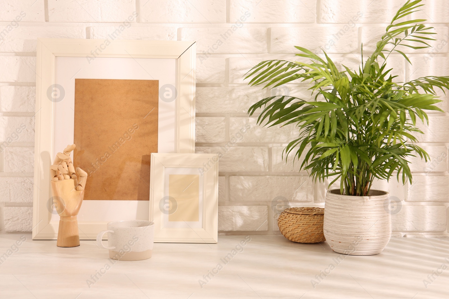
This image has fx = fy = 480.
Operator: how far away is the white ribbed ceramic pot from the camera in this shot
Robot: The distance from the camera to the white ribbed ceramic pot comes out to 104.6 cm.
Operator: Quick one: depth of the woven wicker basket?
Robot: The distance from the camera to the woven wicker basket is 114.0 cm.
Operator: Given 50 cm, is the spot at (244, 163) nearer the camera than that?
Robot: no
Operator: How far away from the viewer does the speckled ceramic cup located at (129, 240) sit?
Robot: The speckled ceramic cup located at (129, 240) appears at a camera distance of 102.3 cm.
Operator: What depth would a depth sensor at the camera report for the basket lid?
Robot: From the viewpoint of this photo, the basket lid is 119.2 cm away.
